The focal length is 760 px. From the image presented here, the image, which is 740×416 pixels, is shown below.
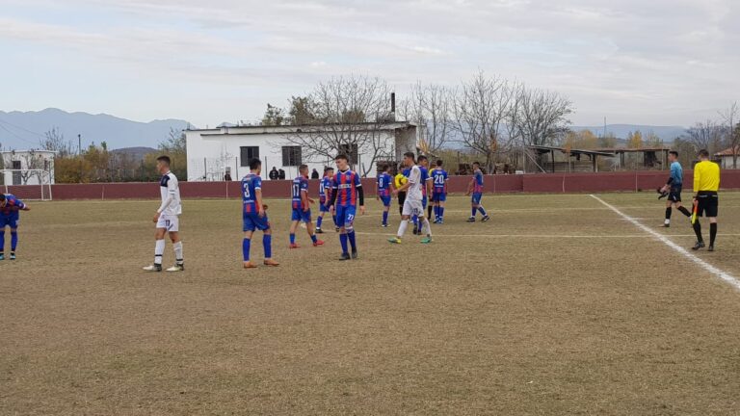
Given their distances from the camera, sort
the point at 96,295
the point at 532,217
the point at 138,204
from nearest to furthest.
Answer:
the point at 96,295
the point at 532,217
the point at 138,204

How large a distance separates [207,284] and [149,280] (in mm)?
1157

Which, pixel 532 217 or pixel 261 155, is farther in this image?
pixel 261 155

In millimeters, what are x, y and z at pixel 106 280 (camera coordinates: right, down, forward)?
(-4109, 1134, 11773)

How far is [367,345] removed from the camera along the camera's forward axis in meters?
7.18

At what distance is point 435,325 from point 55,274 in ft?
24.5

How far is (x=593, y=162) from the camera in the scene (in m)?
62.8

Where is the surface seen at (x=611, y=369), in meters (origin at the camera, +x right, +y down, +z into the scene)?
(1.97, 1.32, 6.17)

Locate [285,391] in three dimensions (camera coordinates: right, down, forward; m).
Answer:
(-0.65, 1.41, 5.81)

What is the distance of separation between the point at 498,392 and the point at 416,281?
5237 mm

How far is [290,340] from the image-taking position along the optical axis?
745cm

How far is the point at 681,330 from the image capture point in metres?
7.41

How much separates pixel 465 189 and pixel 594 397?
1599 inches

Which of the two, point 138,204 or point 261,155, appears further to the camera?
point 261,155

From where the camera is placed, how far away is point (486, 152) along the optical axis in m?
61.9

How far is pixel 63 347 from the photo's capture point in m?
7.37

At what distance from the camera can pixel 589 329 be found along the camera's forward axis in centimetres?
757

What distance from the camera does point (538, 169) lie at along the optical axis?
201 ft

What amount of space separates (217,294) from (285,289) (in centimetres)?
94

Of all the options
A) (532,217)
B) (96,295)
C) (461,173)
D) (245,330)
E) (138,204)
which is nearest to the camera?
(245,330)

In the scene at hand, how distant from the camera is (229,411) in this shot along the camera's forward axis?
5.38 m

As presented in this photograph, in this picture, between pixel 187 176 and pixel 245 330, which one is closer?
pixel 245 330

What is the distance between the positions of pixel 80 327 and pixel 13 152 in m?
63.1
